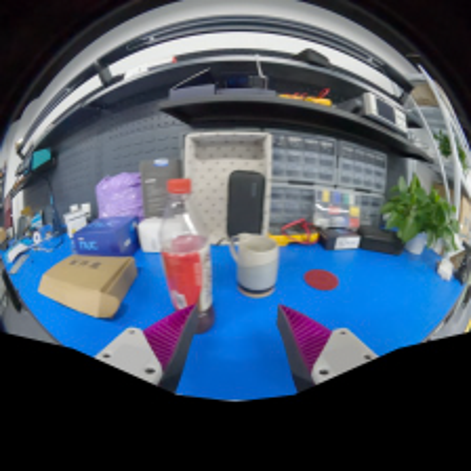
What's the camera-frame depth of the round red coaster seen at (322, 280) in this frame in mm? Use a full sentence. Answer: The photo places the round red coaster seen at (322, 280) at a depth of 402 millimeters.
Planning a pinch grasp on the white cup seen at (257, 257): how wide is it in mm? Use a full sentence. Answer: The real width of the white cup seen at (257, 257) is roughly 78 millimeters.
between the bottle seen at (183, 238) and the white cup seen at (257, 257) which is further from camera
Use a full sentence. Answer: Looking at the bottle seen at (183, 238) and the white cup seen at (257, 257), the one further back is the white cup.
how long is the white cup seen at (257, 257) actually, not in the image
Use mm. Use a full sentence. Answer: The object referred to as the white cup seen at (257, 257) is roughly 126 millimeters long.
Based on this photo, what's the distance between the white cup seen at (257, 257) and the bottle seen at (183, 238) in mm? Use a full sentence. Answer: A string stretched from the white cup seen at (257, 257) to the bottle seen at (183, 238) would measure 159 millimeters.
